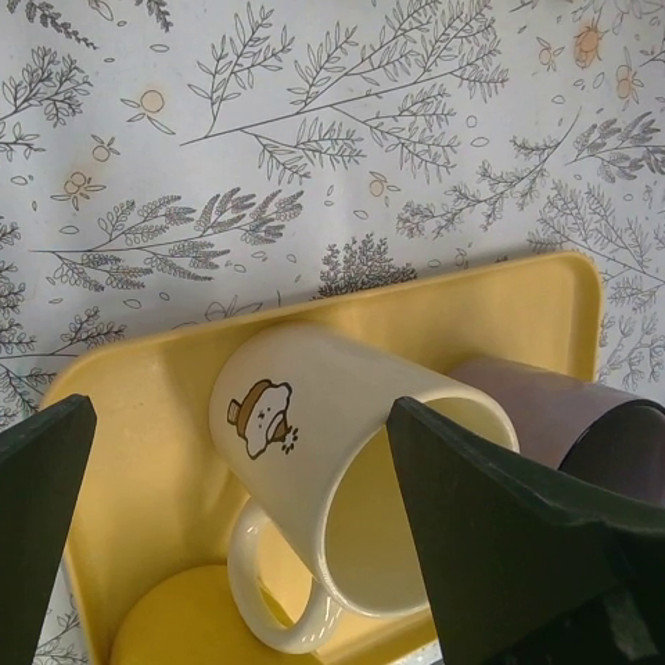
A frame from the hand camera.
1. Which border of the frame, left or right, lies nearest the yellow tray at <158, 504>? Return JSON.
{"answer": "left"}
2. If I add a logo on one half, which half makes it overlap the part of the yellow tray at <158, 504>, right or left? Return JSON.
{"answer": "left"}
